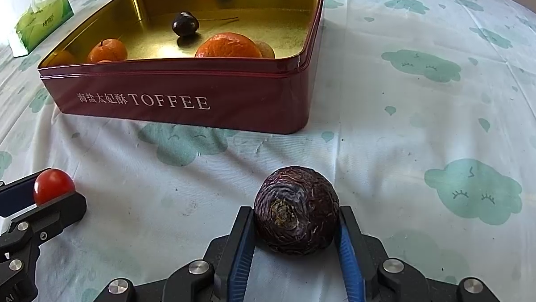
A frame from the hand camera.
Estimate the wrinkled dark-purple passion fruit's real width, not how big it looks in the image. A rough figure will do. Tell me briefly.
Best guess: 4 centimetres.
